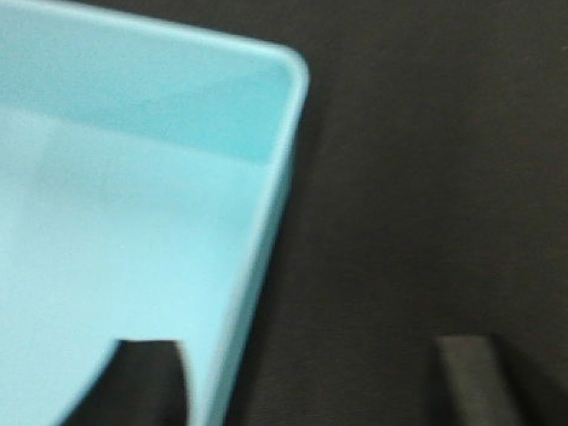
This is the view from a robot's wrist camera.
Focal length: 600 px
Input: the depth at point 540,285?
Output: 11.5 inches.
Input: Depth of point 305,332 from the viewer?
Output: 11.5 inches.
Input: Judging from the image, how far is point 96,301 from point 162,229?
Output: 1.9 inches.
Input: Could you tell me how far apart point 322,265 and point 305,332 really are?
Output: 1.3 inches.
Input: How far off is point 391,416 from whoever took this picture?
Output: 11.0 inches.
Input: Does point 179,74 appear deeper in the image than point 162,229? (yes/no)
Output: No.
